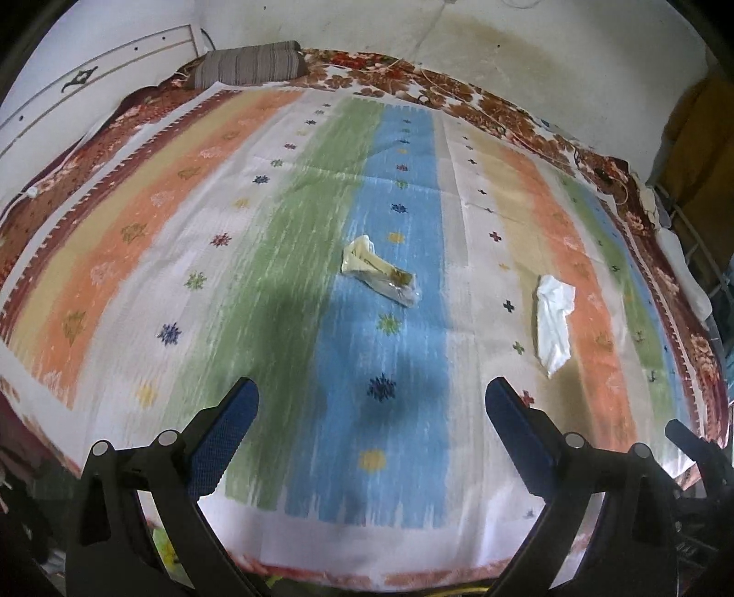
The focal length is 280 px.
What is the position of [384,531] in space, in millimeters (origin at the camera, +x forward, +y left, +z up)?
(157, -9, -167)

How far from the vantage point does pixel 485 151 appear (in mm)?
552

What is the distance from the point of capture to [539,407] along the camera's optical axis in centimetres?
23.4

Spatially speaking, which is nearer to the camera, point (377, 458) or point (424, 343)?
point (377, 458)

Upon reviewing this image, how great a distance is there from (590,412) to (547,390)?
0.271 ft

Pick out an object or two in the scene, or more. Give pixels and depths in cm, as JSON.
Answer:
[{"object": "crumpled wrapper", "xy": [378, 271], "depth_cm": 25.6}, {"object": "red floral bedspread", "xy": [458, 92], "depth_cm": 73.2}, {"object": "striped cloth", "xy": [275, 256], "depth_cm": 27.4}]

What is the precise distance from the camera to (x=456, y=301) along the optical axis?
29.1 centimetres

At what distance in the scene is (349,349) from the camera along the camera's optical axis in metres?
0.236

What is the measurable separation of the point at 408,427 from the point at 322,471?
0.075 meters

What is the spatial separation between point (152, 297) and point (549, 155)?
1.055 metres

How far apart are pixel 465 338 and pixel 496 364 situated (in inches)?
1.63

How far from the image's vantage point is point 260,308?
0.239m

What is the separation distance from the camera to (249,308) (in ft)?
0.776

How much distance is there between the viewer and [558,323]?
290 millimetres

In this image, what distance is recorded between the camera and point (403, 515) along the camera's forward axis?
165 millimetres

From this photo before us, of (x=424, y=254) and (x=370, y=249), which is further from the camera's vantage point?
(x=424, y=254)

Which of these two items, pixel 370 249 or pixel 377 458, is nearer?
pixel 377 458

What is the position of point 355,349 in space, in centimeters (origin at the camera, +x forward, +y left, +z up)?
(23.7, 1.4, -3.9)
